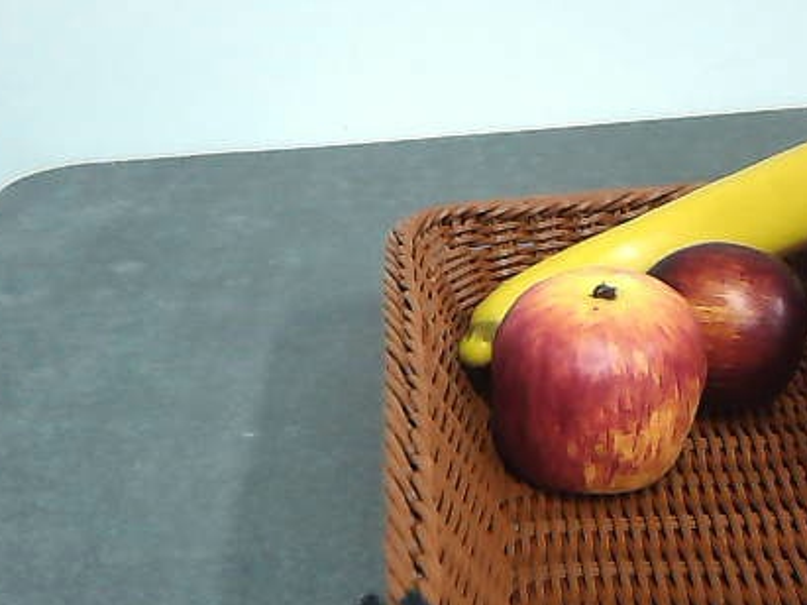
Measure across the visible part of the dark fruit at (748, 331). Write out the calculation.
Physical size ~ 5.7 cm
Edge pixels: (714, 244), (772, 390)
Size in the image = sqrt((772 - 714)**2 + (390 - 244)**2) = 157 px
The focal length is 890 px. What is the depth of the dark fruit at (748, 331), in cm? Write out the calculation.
Depth = focal length * physical size / size in the image = 890 * 5.7 / 157 = 32.3 cm
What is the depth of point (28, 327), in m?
0.46
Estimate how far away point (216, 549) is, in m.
0.31
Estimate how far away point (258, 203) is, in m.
0.61
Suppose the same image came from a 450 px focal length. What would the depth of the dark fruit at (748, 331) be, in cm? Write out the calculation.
Depth = focal length * physical size / size in the image = 450 * 5.7 / 157 = 16.3 cm
